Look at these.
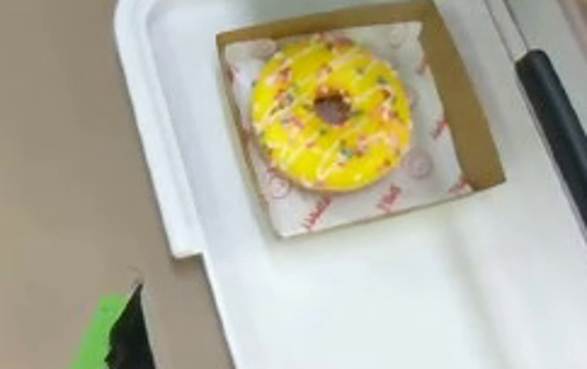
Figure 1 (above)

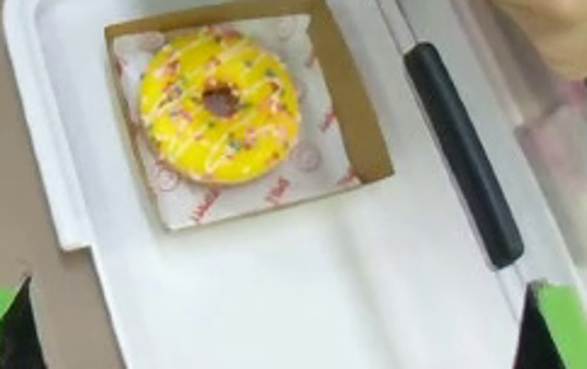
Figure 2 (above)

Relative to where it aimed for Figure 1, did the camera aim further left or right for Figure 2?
Right.
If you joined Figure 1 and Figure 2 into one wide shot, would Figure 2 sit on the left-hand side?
No.
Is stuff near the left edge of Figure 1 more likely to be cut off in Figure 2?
Yes.
